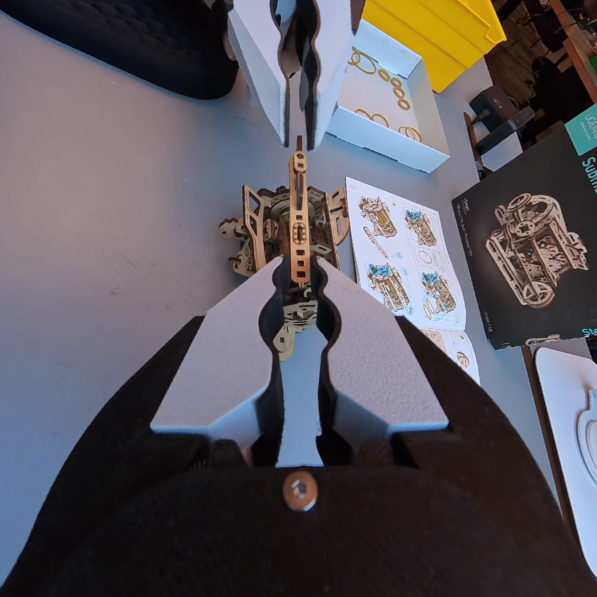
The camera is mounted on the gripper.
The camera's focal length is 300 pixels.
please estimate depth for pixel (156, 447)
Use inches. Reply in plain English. The camera is separated from pixel (156, 447) by 2.5 in.
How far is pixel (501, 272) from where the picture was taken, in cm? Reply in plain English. The distance between the lens and pixel (501, 272) is 32.2 cm.
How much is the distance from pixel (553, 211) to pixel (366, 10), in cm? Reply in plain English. Pixel (553, 211) and pixel (366, 10) are 33.9 cm apart.
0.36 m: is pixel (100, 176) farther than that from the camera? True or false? false
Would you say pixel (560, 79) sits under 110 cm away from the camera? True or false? false
